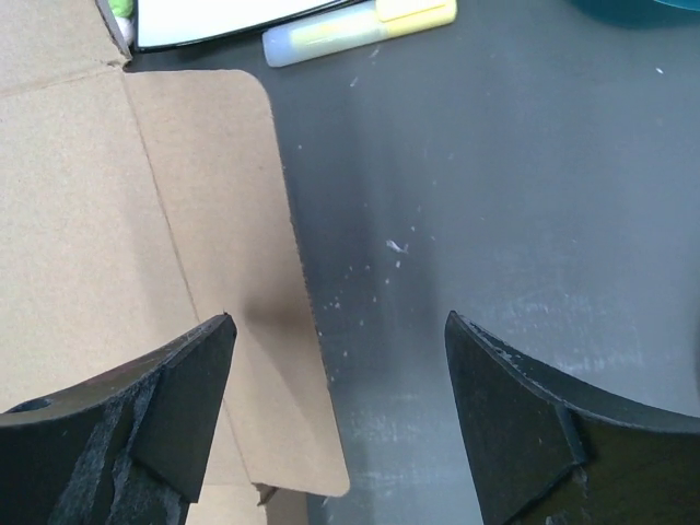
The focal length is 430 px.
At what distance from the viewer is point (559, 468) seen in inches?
2.86

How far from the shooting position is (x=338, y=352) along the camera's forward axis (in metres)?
0.26

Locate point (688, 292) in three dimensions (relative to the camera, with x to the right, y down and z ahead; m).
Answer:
(0.176, 0.014, 0.219)

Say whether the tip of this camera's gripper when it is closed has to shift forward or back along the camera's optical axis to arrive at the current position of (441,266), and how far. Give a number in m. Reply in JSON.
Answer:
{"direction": "forward", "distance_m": 0.097}

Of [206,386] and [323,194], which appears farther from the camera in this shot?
[323,194]

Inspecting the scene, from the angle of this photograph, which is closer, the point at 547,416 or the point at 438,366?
the point at 547,416

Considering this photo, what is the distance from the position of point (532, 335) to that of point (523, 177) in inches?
3.46

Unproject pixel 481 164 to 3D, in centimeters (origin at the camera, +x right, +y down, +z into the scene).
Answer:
(7.6, -5.8, 24.6)

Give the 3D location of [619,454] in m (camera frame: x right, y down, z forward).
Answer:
(0.036, 0.025, 0.057)

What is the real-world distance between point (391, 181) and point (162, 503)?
20.4 centimetres

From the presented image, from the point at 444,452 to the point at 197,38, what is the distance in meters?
0.29

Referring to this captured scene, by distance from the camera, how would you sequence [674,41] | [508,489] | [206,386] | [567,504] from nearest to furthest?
[567,504], [508,489], [206,386], [674,41]

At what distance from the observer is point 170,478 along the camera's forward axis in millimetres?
96

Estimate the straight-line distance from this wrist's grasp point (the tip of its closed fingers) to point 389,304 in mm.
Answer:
105

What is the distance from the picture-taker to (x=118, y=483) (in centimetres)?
7.4

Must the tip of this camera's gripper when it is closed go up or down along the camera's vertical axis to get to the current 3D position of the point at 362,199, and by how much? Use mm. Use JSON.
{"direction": "up", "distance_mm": 60}

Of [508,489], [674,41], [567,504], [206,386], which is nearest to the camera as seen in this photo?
[567,504]

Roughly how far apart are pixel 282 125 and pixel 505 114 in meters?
0.14

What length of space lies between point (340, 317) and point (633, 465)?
8.12 inches

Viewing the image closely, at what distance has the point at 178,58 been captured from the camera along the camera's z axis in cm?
29.1

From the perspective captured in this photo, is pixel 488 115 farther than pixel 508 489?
Yes

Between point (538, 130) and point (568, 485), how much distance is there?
8.50 inches

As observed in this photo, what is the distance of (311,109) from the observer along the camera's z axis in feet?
0.88

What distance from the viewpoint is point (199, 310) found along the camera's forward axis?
158mm

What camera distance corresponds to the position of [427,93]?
25.5cm

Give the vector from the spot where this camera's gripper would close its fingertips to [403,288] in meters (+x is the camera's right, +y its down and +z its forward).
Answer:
(0.035, -0.007, 0.101)

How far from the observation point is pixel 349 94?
0.27 meters
